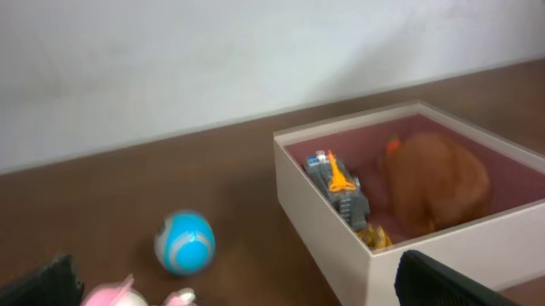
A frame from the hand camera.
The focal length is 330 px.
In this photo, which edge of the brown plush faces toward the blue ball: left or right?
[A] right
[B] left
[B]
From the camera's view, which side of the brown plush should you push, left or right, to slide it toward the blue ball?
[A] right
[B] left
[A]
